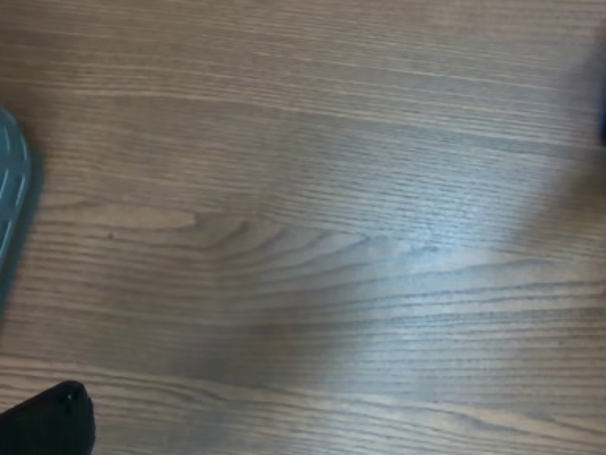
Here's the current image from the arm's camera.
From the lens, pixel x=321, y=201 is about 15.8 inches away.
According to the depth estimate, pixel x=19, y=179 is 14.6 inches from the camera.
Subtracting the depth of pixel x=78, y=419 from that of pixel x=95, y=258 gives 12.4 inches.
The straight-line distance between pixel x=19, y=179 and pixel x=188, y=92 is 5.3 inches.
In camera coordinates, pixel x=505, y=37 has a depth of 15.7 inches.
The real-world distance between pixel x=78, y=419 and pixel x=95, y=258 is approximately 13.2 inches.
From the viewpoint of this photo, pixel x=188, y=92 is 16.3 inches away.
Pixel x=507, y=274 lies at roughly 15.2 inches from the camera.
